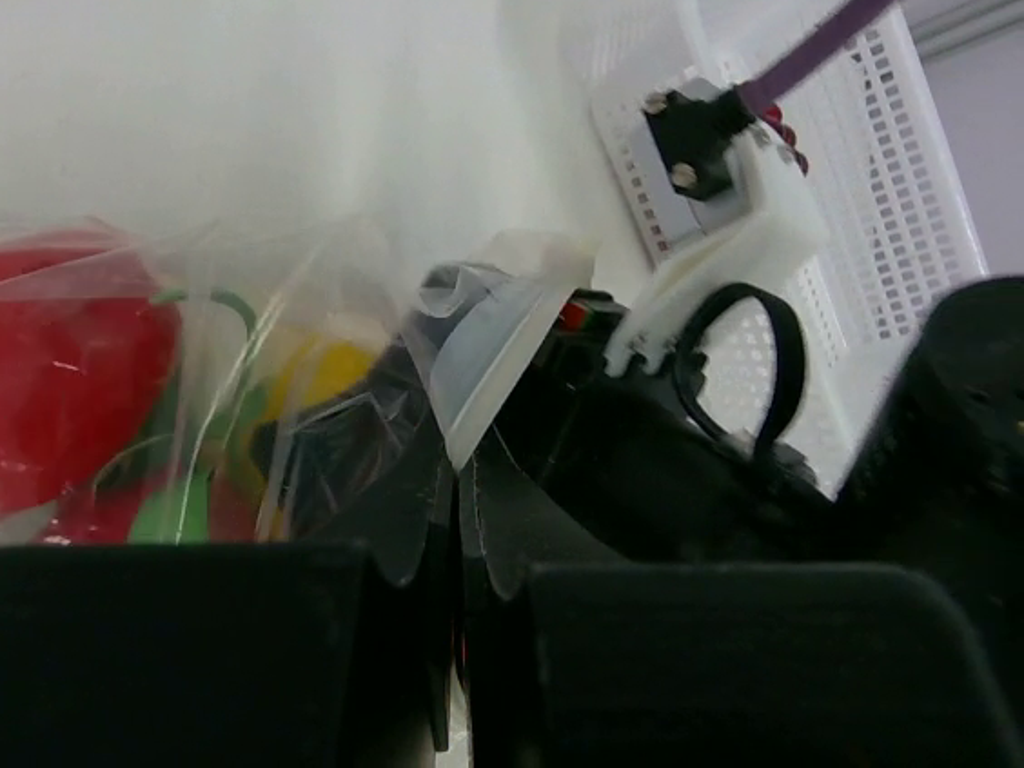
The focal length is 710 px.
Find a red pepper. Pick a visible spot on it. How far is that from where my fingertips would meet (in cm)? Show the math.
Where the fingertips would meet: at (456, 425), depth ≈ 14.9 cm
Red pepper: at (20, 360), depth ≈ 22.9 cm
Ahead = object depth - fingertip depth = 22.9 - 14.9 = 8.0 cm
Right of the fingertips ≈ -14.2 cm
Down from the fingertips ≈ -1.0 cm
Total distance = sqrt(ahead^2 + right^2 + down^2) = sqrt(8.0^2 + (-14.2)^2 + (-1.0)^2) = 16.3 cm
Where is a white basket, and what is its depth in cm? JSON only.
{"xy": [848, 315], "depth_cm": 57.1}
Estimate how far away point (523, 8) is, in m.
0.42
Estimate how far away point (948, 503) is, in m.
0.10
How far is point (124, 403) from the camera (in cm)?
24.6
